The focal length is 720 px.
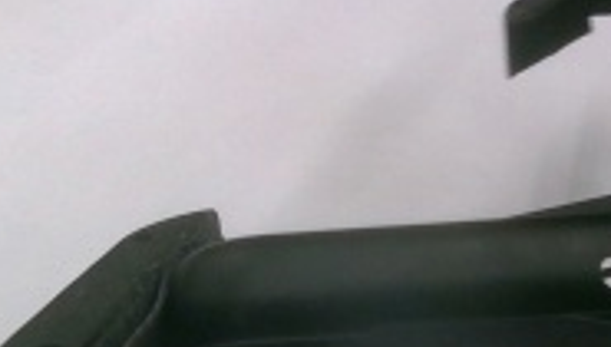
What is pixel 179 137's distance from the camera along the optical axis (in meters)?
0.347

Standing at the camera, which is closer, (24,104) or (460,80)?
(24,104)

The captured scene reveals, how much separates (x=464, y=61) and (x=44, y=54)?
221mm

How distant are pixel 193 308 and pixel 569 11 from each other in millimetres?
198

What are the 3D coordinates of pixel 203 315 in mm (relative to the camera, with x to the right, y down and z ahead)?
(-11, 16, 84)

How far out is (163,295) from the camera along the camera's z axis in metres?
0.085

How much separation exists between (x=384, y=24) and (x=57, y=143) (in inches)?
7.81

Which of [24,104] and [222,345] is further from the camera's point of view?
[24,104]

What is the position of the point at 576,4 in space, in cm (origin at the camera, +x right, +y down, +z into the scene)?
(9.3, -5.8, 23.7)

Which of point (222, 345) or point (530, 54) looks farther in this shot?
point (530, 54)

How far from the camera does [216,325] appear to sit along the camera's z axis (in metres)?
0.083

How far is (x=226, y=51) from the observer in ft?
1.328

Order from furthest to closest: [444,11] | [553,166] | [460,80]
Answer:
[444,11], [460,80], [553,166]

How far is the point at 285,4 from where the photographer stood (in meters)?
0.446

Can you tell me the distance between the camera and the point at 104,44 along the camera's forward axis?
1.314ft

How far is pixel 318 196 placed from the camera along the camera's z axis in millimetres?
322

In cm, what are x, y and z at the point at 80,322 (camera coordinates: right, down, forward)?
(-2.1, 1.5, 7.4)

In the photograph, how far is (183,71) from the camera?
1.274 feet

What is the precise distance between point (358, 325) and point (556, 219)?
25 millimetres

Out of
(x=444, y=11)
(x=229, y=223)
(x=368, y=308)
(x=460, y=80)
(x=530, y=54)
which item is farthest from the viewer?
(x=444, y=11)

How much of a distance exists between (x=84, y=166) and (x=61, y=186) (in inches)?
0.54

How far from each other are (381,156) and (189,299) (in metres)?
0.265

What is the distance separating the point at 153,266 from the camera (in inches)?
3.40
